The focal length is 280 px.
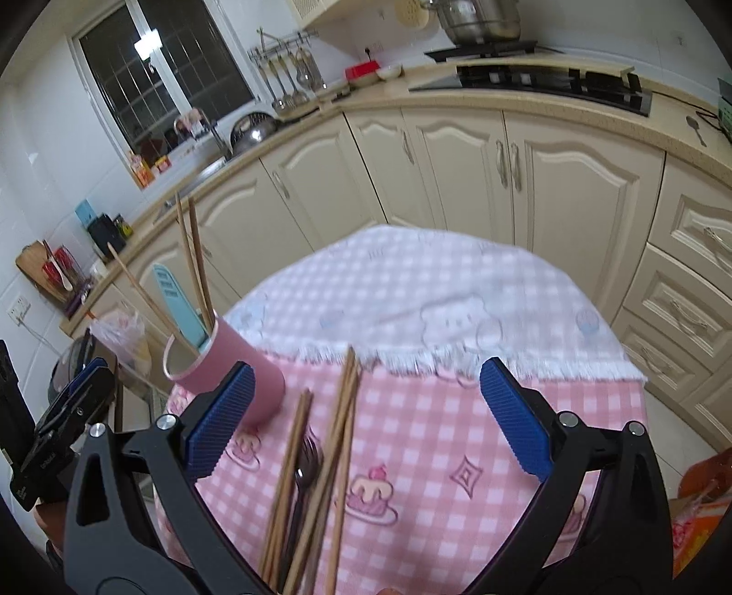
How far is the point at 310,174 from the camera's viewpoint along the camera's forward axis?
1187 mm

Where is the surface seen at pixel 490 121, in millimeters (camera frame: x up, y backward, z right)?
(409, -587, 311)

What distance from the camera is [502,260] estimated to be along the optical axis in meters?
0.293

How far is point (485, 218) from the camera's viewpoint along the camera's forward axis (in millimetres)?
864

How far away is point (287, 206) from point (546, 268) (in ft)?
3.724

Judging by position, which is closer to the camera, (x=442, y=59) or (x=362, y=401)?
(x=362, y=401)

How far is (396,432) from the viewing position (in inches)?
8.39

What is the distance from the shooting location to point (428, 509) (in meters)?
0.157

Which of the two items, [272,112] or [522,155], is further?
[272,112]

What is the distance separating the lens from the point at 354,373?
260 millimetres

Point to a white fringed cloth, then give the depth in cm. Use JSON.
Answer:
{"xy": [412, 302], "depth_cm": 30.1}

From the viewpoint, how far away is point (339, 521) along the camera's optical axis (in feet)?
0.545

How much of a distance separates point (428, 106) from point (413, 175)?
345 millimetres

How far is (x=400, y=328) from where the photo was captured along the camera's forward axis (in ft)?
0.927

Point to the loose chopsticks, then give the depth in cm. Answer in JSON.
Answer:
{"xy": [336, 440], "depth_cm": 21.7}

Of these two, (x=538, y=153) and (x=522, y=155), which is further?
(x=522, y=155)

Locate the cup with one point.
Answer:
[229, 362]

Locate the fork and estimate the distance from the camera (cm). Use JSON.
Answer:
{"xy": [304, 462], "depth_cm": 21.0}

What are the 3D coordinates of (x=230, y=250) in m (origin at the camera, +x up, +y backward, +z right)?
(0.140, -1.138, -0.608)

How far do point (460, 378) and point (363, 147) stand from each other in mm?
1205

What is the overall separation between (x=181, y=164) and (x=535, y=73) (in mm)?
1733
